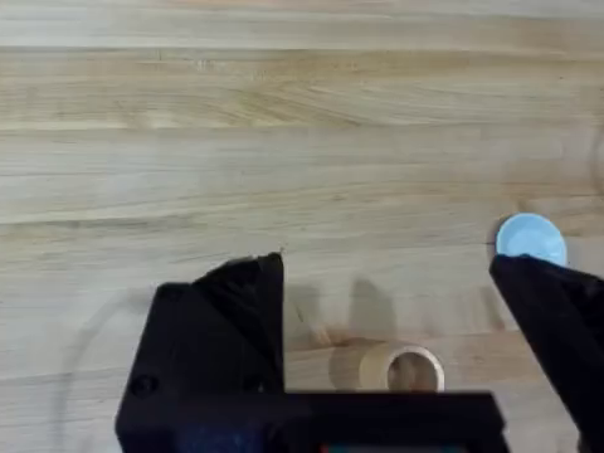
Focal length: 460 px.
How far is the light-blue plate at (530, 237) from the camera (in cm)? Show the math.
Real span ≈ 7.3 cm
Edge pixels: (498, 230), (564, 242)
Span in pixels = sqrt((564 - 498)^2 + (242 - 230)^2) = 67 px
Depth = focal length * real span / span in pixels = 460 * 7.3 / 67 = 50.1 cm
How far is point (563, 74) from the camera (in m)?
0.55
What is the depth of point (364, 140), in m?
0.49
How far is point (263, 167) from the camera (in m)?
0.47
